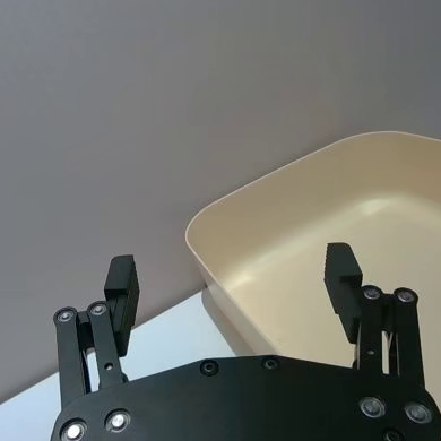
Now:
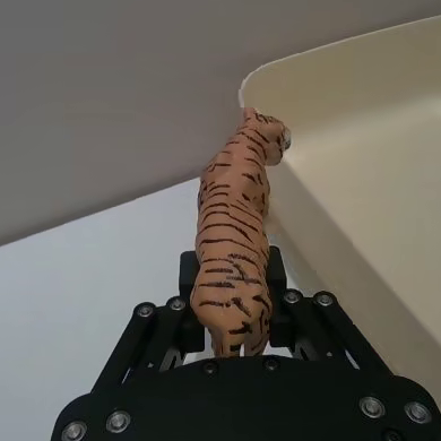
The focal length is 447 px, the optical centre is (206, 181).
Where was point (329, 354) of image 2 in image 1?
on the gripper
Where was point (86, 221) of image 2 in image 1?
hidden
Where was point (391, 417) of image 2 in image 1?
on the gripper
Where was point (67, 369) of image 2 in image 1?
out of view
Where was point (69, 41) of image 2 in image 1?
[32, 217]
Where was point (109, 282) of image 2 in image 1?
hidden
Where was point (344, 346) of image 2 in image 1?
on the gripper
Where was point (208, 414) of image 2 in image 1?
on the gripper
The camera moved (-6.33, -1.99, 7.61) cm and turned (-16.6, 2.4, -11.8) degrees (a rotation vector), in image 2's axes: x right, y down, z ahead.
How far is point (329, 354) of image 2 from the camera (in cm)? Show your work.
Match in image 1: it moves with the camera, so can't triangulate
Depth ≈ 12.9 cm
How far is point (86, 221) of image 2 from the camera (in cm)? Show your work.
Match in image 1: hidden, so can't triangulate
Depth ≈ 30.5 cm
